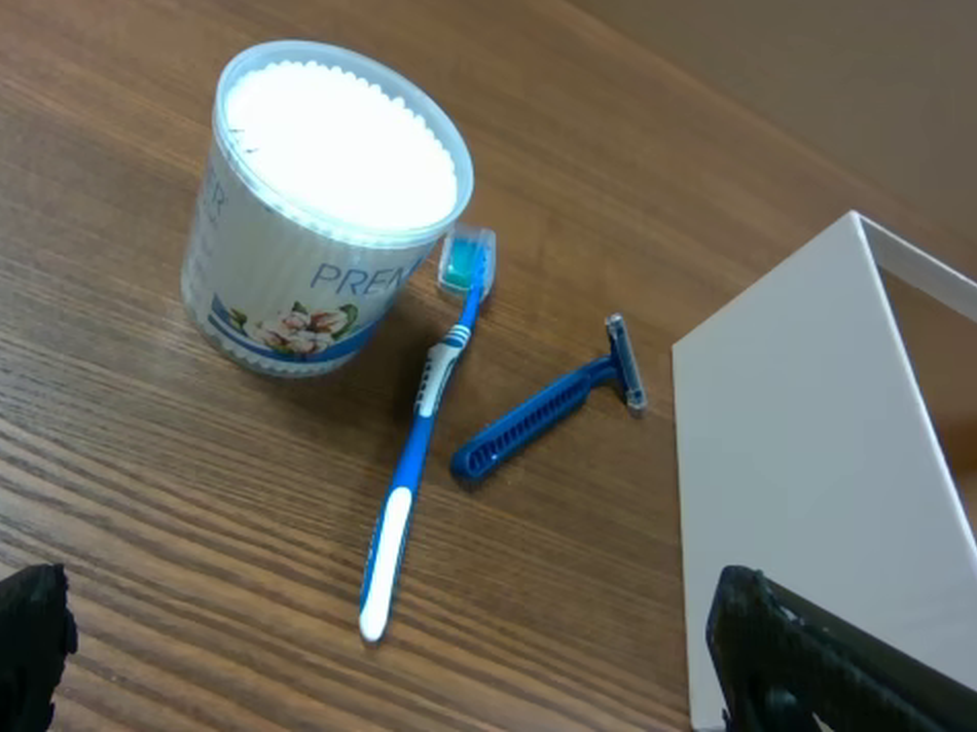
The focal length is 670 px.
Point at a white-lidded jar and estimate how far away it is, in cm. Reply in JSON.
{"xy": [303, 258], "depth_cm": 18.8}
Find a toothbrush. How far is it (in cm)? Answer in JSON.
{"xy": [467, 249], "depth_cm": 30.6}
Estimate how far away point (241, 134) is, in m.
0.18
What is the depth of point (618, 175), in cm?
41.8
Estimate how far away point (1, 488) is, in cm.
18.4
